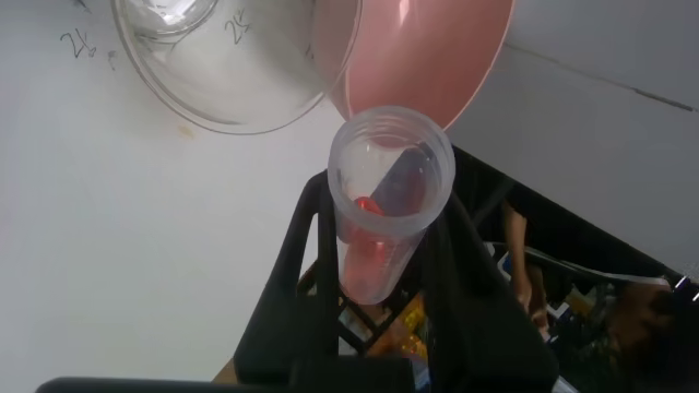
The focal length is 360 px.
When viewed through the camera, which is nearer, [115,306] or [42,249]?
[42,249]

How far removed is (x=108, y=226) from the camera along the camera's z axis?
0.222 meters

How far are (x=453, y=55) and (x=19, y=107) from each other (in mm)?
269

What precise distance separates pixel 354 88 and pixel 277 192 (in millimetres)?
107

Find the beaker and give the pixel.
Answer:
(218, 60)

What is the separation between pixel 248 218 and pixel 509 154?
520 mm

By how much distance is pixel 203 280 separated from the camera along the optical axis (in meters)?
0.305

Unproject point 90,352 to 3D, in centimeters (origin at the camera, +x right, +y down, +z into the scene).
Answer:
(-19.7, 11.6, 26.9)

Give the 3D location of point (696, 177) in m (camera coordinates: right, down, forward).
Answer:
(0.363, -0.024, 0.365)

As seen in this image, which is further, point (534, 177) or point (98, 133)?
point (534, 177)

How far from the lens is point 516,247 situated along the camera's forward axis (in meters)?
0.874

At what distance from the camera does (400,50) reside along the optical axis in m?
0.276

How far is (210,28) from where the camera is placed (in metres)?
0.195

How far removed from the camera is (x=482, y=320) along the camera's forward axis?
0.245 feet

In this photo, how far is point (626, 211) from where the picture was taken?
514 millimetres

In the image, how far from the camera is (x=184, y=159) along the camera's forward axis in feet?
0.755

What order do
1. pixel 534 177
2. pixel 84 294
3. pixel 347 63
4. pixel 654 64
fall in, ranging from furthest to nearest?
pixel 534 177
pixel 654 64
pixel 84 294
pixel 347 63

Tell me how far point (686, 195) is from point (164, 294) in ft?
1.808
